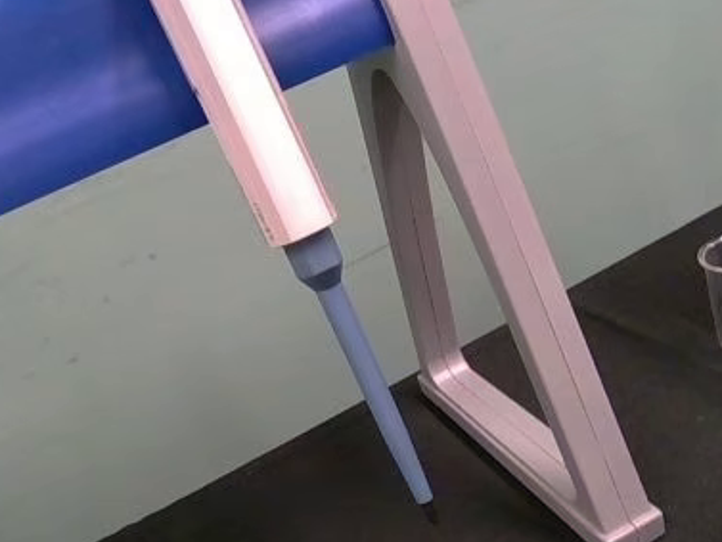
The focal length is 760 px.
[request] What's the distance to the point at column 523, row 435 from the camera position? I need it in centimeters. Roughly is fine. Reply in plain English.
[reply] 34 cm from the camera.
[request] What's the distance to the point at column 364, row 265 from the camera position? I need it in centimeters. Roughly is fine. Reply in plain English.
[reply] 71 cm from the camera.
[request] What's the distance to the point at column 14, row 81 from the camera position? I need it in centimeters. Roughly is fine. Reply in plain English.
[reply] 24 cm from the camera.
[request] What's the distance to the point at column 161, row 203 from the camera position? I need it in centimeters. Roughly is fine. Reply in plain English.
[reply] 64 cm from the camera.
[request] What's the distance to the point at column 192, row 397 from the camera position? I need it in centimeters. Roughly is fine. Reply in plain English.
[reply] 68 cm from the camera.
